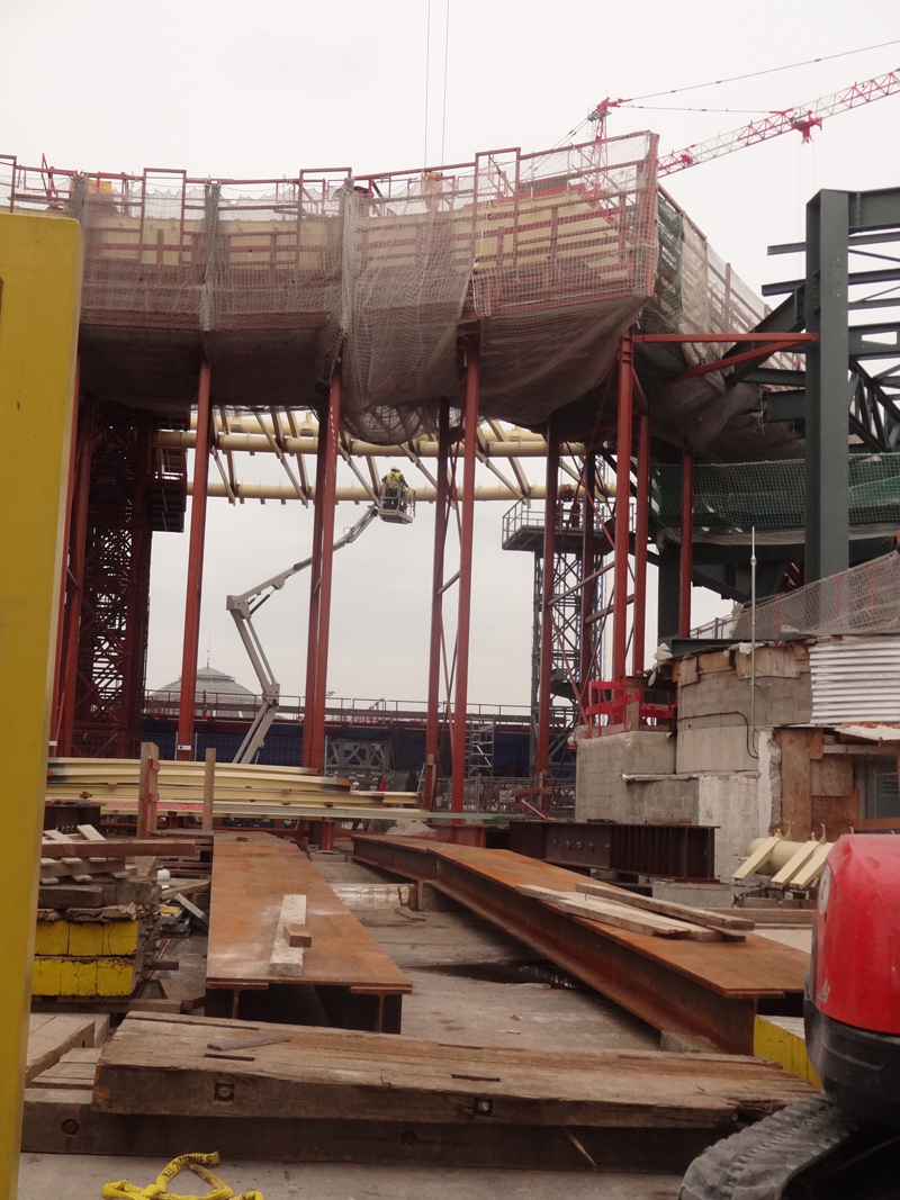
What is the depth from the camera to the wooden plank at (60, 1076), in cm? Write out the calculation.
Edge pixels: (32, 1079), (94, 1081)
Actual span across the line of sight ≈ 22.8 cm
Apparent span = √((94 - 32)² + (1081 - 1079)²) = 62 px
Focal length ≈ 1150 px
Distance = focal length × actual span / apparent span = 1150 × 22.8 / 62 = 422.9 cm
